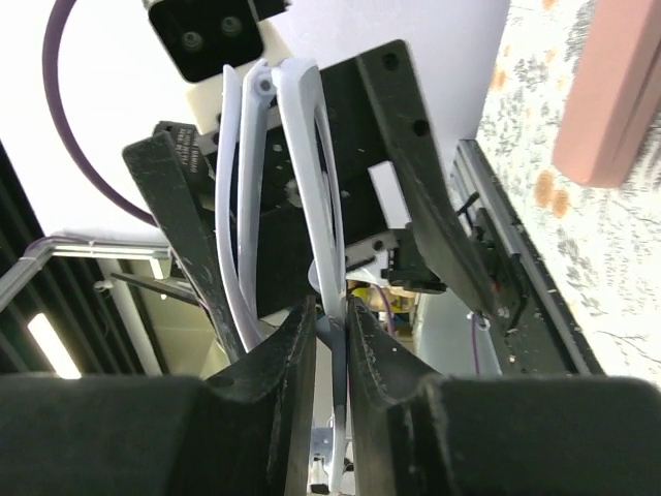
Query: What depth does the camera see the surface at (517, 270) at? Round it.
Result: 0.48 m
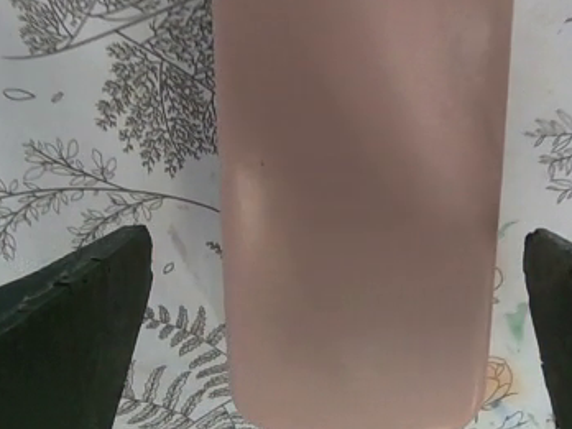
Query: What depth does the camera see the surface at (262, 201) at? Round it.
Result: 0.16 m
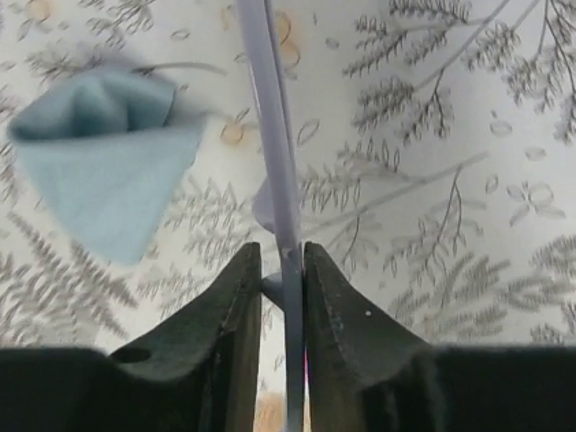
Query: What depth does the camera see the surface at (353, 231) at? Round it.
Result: 0.21 m
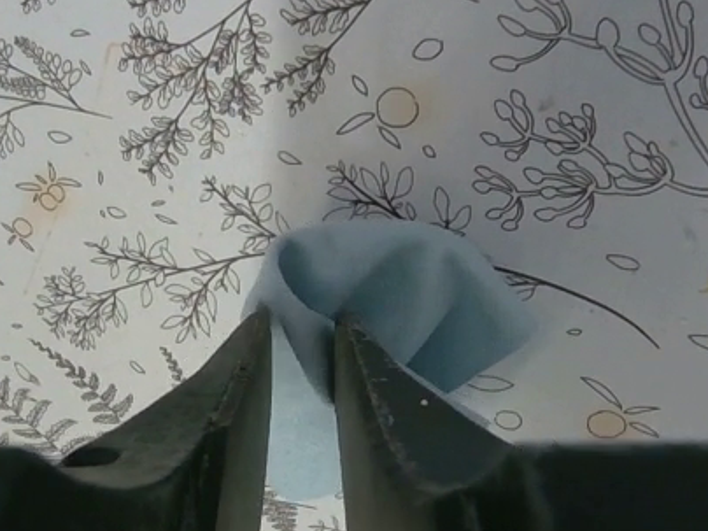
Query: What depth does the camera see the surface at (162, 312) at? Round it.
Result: 0.18 m
